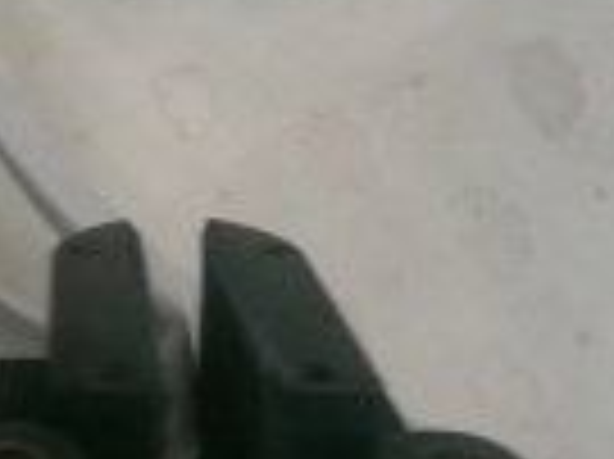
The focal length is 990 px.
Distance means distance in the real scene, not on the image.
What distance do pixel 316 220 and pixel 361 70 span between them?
3.5 centimetres

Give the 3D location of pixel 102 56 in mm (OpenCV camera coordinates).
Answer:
(-45, -38, 216)

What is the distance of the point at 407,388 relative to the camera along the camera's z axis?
19.2cm

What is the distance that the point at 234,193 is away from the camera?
0.20 metres

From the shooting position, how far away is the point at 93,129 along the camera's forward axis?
8.14 inches

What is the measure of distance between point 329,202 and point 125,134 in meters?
0.04

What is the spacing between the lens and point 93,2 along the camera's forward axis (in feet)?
0.73

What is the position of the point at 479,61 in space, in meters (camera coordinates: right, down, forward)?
(0.034, -0.035, 0.221)

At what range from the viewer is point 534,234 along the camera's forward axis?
0.689ft

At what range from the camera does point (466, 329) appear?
200 mm

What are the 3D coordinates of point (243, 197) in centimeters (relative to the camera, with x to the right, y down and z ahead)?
(-1.3, -0.6, 20.2)

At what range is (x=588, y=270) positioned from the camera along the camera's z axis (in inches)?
8.20

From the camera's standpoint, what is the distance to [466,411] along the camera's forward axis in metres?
0.19

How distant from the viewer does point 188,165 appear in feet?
0.67
